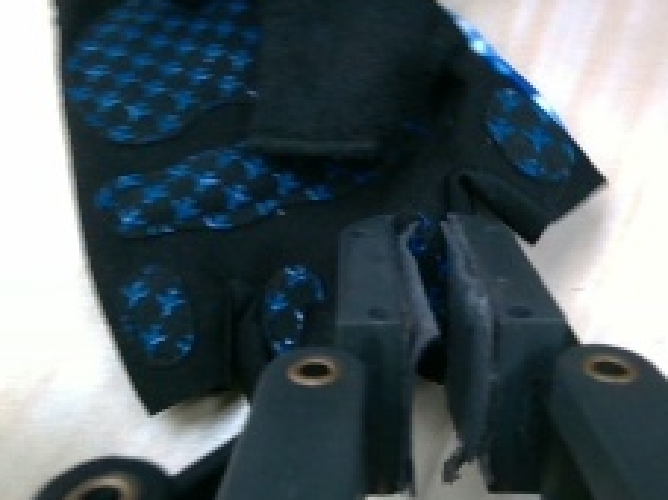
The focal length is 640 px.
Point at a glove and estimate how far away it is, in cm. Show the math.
Pixel: (281, 113)
Edges: (84, 221), (453, 26)
Size in the image = √((453 − 84)² + (221 − 26)²) = 417 px
True size ≈ 7.9 cm
Depth = focal length × true size ÷ size in the image = 640 × 7.9 ÷ 417 = 12.1 cm
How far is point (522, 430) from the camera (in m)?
0.072
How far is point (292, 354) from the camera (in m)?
0.069
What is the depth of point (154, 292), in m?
0.109
